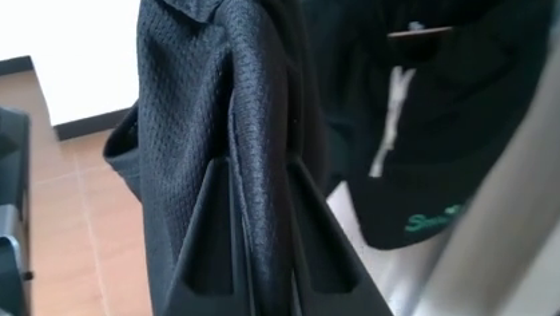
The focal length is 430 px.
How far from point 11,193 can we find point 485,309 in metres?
0.916

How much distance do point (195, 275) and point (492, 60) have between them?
61.7 cm

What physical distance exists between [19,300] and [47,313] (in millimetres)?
935

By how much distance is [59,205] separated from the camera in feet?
4.852

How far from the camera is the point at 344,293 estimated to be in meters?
0.089

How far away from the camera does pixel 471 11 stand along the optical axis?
23.23 inches

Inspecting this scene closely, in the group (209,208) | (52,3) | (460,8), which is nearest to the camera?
(209,208)

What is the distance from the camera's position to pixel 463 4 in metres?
0.587

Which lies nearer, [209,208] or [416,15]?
[209,208]

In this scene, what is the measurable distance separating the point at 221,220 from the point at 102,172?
1.688 meters

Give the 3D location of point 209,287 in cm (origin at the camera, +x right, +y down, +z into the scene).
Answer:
(-1.5, 2.7, 8.7)

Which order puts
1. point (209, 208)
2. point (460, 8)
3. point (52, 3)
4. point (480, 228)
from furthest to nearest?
point (52, 3) > point (480, 228) > point (460, 8) > point (209, 208)

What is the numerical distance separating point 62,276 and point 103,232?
8.04 inches

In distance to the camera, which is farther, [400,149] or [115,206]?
[115,206]

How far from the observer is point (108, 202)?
1.515 m

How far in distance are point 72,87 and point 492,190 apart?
5.094ft

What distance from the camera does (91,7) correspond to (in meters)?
1.561

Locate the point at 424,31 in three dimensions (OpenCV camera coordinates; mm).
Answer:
(181, -161, 587)

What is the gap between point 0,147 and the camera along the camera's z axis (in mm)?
504

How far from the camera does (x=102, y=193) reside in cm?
154.8

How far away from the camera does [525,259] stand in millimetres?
811

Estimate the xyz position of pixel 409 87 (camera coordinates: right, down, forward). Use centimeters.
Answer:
(16.2, -8.8, 57.9)

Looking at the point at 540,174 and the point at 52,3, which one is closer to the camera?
the point at 540,174
